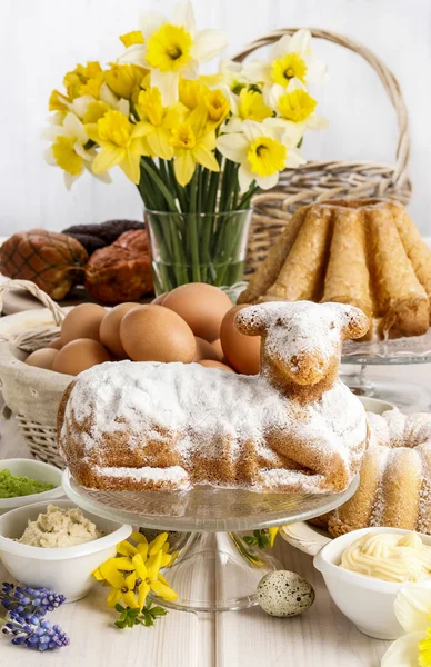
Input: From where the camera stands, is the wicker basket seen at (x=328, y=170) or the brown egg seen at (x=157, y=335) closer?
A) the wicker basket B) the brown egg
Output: B
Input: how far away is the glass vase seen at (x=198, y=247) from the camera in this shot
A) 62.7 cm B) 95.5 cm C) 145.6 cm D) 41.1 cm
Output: C
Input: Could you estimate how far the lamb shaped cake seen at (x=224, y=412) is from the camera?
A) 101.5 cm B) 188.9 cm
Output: A
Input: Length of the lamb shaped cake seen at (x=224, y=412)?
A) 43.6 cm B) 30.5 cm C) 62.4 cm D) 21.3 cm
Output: D
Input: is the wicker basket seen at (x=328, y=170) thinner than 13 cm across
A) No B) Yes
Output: A
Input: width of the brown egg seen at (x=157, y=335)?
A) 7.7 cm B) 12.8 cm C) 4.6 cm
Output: C
